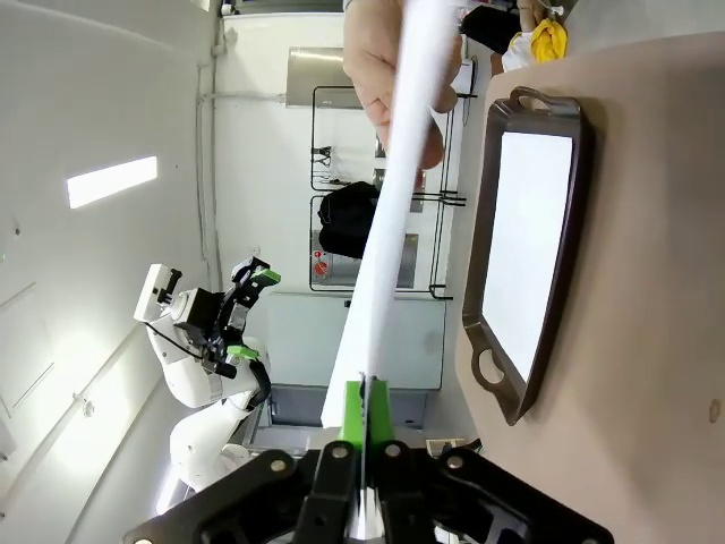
1. At what distance from the camera does the surface at <513, 391> appear? No need to be exact.
I'd estimate 52 cm.
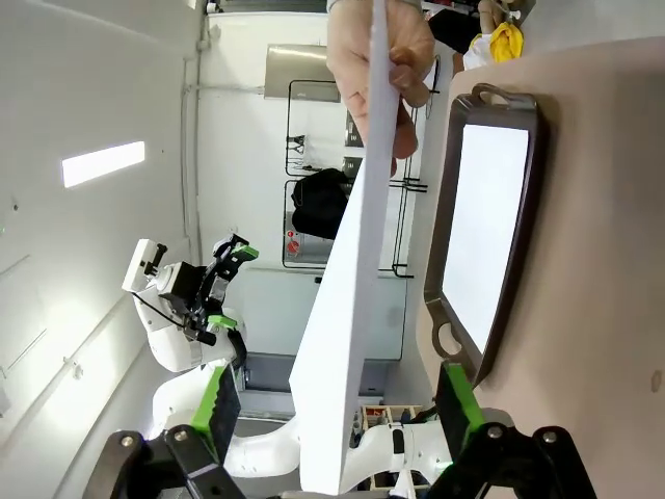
2. At what distance from the camera does the surface at <280, 157> appear? No need to be exact.
I'd estimate 401 cm.
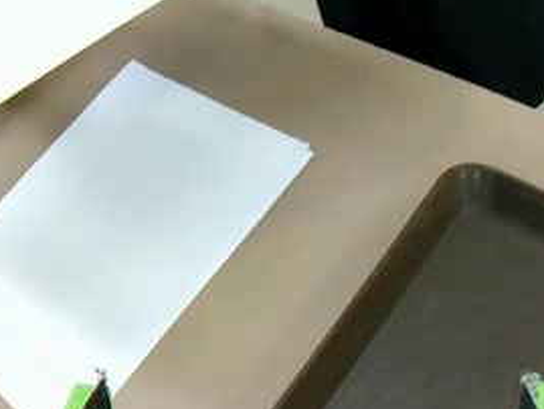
3. At what distance from the camera does the surface at <154, 304> appear? No need to be exact.
I'd estimate 53 cm.
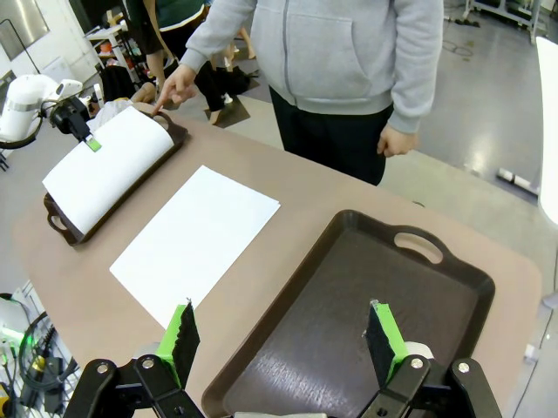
4. At what distance from the camera does the surface at <500, 12> appear? No need to be exact.
I'd estimate 276 cm.
